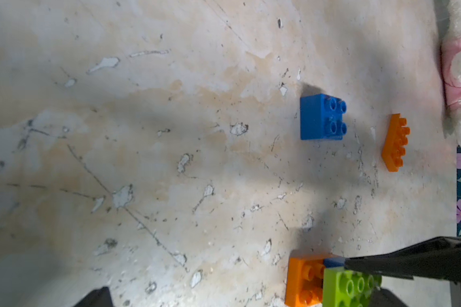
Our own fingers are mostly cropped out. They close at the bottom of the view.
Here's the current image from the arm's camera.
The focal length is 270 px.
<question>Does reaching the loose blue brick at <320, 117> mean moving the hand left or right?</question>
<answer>For the loose blue brick at <320, 117>, it's right.</answer>
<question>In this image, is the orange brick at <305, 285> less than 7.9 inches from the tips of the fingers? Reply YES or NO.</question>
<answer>YES</answer>
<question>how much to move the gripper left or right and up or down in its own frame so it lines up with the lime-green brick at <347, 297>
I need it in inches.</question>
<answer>The gripper should go 2.6 inches right and 2.7 inches down.</answer>
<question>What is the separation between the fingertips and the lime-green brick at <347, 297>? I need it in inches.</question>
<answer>Roughly 4.3 inches.</answer>
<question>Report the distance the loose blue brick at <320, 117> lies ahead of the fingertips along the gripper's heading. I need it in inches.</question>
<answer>5.0 inches forward.</answer>
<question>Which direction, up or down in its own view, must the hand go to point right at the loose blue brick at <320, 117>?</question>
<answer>Up, in the camera frame.</answer>
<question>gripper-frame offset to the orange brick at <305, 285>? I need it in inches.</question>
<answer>In the end effector's own frame, reaching the orange brick at <305, 285> takes a move of 1.8 inches right, 3.3 inches down and 2.8 inches forward.</answer>
